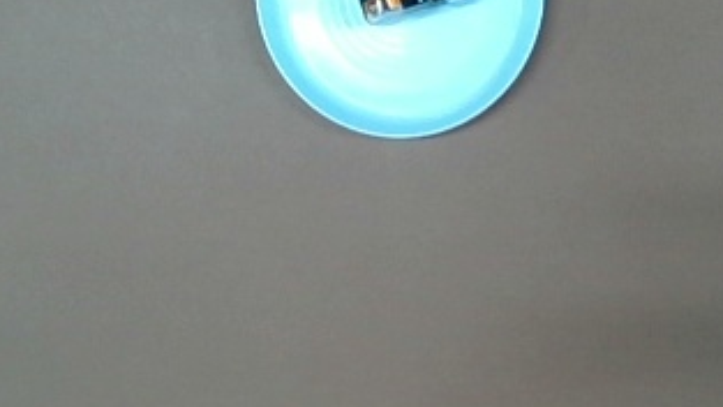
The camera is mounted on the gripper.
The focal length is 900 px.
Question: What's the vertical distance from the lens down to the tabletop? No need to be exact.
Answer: About 60 centimeters

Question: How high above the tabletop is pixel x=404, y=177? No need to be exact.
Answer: About 0 centimeters

